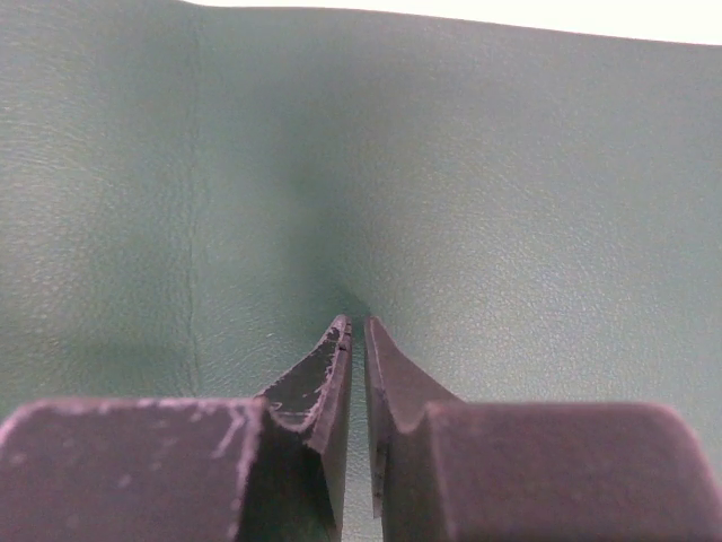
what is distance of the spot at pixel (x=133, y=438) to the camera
It's roughly 3.3 cm from the lens.

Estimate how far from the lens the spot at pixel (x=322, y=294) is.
I'd estimate 15.1 cm.

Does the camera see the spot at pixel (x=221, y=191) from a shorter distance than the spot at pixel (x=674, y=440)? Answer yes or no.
no

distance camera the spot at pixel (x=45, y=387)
The spot at pixel (x=45, y=387) sits about 15.1 cm away.

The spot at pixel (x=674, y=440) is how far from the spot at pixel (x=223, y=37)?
I'd say 15.8 cm.

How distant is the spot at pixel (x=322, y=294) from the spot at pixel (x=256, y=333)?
Somewhere around 2.7 cm.

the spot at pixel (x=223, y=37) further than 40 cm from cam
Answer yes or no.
no

